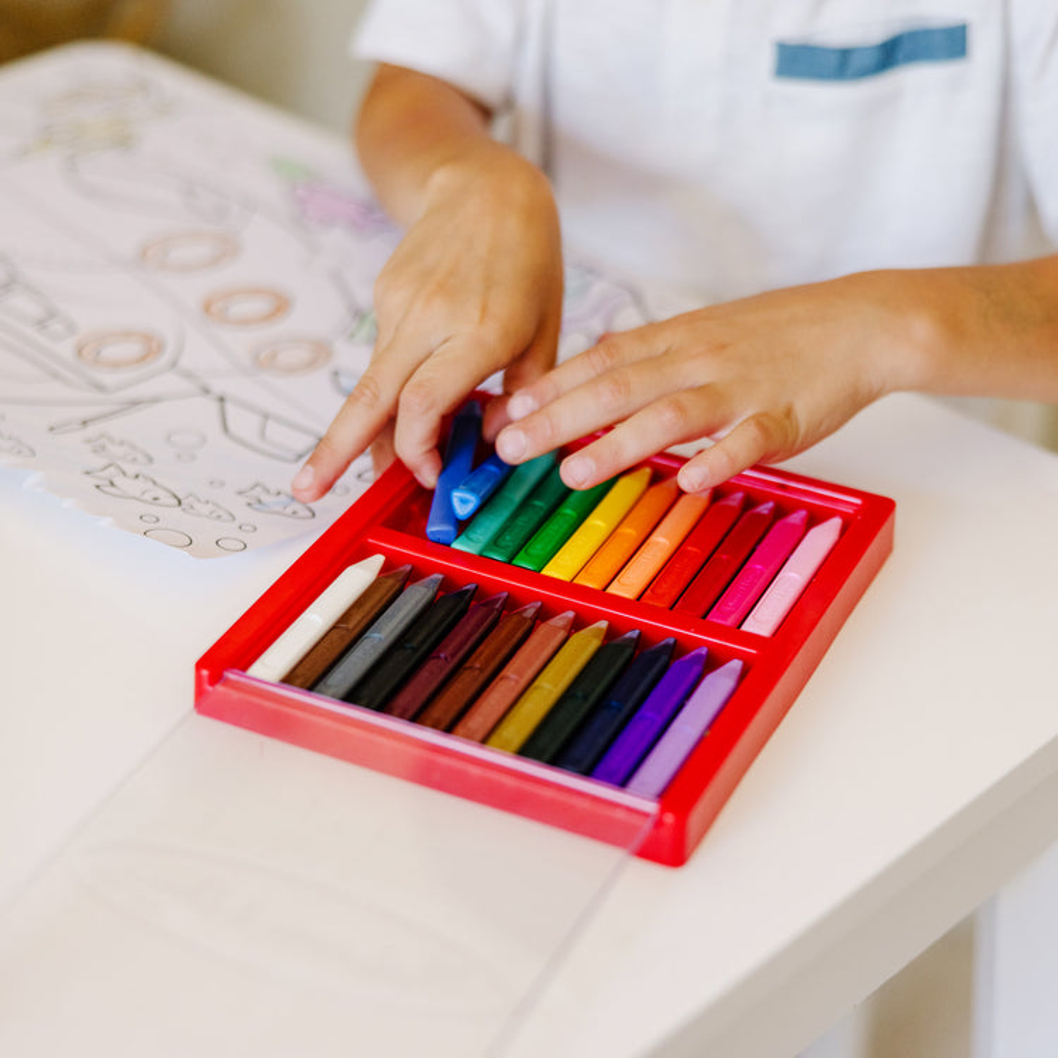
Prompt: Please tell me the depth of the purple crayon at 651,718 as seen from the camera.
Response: Looks like 660mm.

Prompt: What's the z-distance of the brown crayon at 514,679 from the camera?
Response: Estimated at 677mm.

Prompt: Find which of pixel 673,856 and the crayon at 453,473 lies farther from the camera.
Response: Probably the crayon at 453,473.

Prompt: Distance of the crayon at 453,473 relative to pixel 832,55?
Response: About 332mm apart.

